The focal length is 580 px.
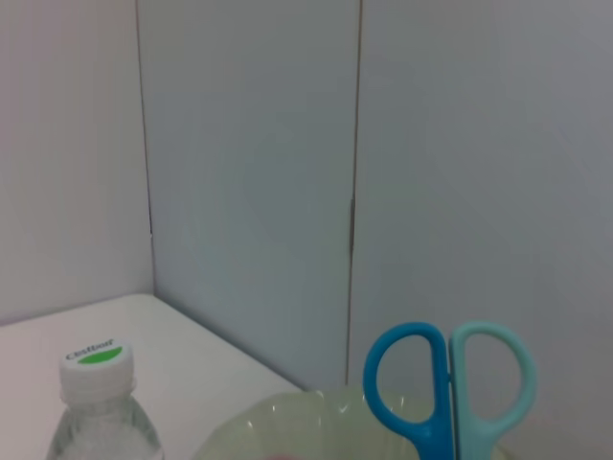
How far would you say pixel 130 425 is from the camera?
27.0 centimetres

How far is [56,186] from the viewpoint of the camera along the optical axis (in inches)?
27.66

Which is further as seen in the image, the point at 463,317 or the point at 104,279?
the point at 104,279

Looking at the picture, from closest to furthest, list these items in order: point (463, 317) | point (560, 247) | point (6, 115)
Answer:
1. point (560, 247)
2. point (463, 317)
3. point (6, 115)

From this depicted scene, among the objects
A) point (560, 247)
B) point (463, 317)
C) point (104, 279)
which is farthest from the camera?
point (104, 279)

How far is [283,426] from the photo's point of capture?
44.8 centimetres

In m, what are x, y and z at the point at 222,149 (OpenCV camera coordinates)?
(-0.096, -0.086, 0.616)

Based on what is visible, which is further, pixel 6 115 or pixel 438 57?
pixel 6 115

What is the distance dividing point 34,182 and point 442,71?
20.12 inches

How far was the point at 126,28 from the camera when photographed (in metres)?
0.711

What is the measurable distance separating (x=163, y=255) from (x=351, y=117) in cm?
41.0

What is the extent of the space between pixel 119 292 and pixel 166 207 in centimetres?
14.4

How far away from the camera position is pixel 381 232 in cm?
45.6

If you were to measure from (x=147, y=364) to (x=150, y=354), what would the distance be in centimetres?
2.2

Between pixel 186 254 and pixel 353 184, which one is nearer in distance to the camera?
pixel 353 184

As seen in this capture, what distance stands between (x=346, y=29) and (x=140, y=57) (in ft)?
1.217

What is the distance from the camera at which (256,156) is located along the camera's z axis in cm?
56.9

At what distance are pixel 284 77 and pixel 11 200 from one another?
1.224ft

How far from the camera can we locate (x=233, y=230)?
24.65 inches

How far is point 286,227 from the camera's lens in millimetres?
551

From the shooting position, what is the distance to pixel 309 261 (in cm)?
53.2

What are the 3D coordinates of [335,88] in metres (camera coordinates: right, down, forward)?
(0.018, -0.114, 0.468)

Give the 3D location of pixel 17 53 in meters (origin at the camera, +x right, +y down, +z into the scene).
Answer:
(-0.324, -0.194, 0.641)
